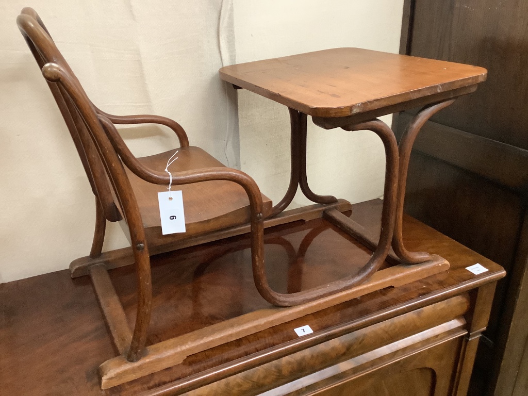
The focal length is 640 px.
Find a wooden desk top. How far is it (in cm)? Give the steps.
Location: (349, 80)
Opposite edges: (225, 80), (484, 78)
Size in the image = √((484 - 225)² + (80 - 78)²) = 259 px
Physical size ≈ 44.4 cm
Distance = focal length × physical size / size in the image = 640 × 44.4 / 259 = 109.7 cm
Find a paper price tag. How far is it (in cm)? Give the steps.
Location: (171, 212)
Opposite edges: (169, 191), (174, 233)
Size in the image = √((174 - 169)² + (233 - 191)²) = 42 px
Physical size ≈ 6.6 cm
Distance = focal length × physical size / size in the image = 640 × 6.6 / 42 = 100.6 cm
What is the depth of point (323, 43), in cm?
144.4
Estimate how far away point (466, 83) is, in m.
1.052
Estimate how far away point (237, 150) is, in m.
1.422
